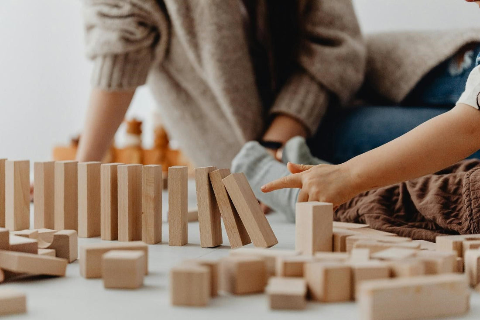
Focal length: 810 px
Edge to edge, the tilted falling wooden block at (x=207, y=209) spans 1.1 in.
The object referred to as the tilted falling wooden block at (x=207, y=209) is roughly 4.6 in long.
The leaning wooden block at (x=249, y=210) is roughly 1.2 in across.
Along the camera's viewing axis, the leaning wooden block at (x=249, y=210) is 45.0 in out.
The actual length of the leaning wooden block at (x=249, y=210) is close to 4.6 in.
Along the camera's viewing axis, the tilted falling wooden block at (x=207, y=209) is 46.2 in out.
